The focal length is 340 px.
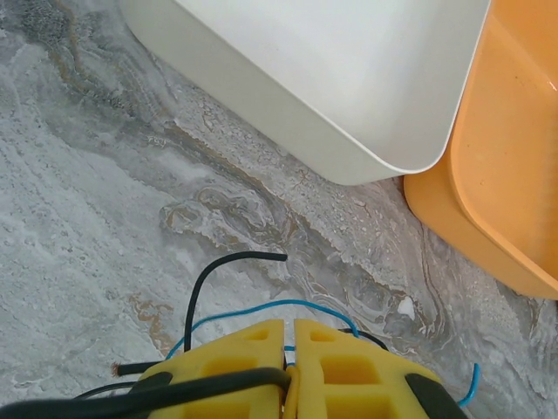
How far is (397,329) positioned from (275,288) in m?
0.123

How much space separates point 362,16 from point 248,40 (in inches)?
5.40

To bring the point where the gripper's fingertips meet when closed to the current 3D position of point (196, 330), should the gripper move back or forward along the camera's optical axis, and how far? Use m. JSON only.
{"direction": "forward", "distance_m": 0.130}

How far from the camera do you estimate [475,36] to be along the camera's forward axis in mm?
296

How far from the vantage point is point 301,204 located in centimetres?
27.5

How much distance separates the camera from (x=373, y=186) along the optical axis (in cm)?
31.3

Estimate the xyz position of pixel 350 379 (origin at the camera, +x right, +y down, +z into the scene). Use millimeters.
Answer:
(14, 36, 72)

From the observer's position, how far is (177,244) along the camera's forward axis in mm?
227

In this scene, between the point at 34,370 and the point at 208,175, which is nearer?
the point at 34,370

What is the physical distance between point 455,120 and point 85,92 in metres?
0.267

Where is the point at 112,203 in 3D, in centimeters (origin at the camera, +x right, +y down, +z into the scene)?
(-10.7, -0.4, 21.4)

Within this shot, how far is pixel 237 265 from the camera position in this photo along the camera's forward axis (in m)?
0.243

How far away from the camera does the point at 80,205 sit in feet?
0.675

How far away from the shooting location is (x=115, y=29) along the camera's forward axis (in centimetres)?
23.3

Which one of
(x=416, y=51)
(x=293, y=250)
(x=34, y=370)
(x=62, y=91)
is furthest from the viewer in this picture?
(x=416, y=51)

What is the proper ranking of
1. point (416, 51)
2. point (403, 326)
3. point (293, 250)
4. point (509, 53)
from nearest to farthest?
point (293, 250) < point (403, 326) < point (416, 51) < point (509, 53)

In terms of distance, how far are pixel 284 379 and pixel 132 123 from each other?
21.2 centimetres

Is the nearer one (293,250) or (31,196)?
(31,196)

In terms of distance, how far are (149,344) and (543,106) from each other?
560 mm

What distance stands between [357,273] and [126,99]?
0.719 ft

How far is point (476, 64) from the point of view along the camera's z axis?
0.962 ft

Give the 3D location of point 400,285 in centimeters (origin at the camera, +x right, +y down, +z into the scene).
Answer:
(10.6, 6.8, 30.8)

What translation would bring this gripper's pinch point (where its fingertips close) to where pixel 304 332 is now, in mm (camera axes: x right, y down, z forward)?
(4, -6, -12)

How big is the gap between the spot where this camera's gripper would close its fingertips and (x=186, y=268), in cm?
14.9

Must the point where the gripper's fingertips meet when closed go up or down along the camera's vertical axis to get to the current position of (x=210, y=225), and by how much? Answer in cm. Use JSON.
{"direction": "up", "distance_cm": 2.4}

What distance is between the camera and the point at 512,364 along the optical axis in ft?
1.175

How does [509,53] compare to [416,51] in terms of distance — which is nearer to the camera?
[416,51]
